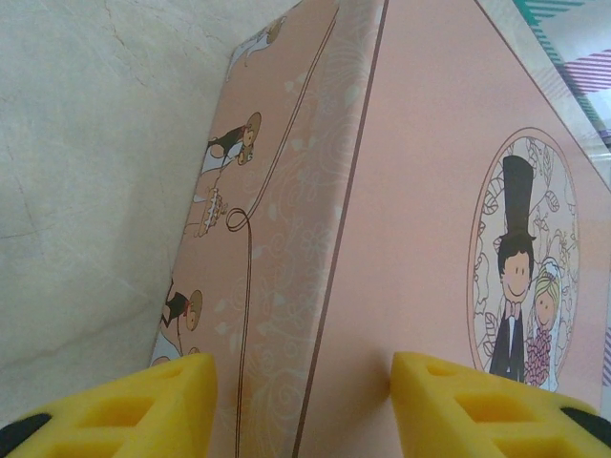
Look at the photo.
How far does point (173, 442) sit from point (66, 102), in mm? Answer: About 112 mm.
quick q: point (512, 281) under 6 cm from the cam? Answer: No.
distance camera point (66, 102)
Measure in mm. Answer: About 122 mm.
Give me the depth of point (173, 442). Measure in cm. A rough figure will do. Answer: About 6 cm.
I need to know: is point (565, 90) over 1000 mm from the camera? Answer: No.
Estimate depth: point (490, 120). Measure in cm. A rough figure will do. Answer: About 13 cm.
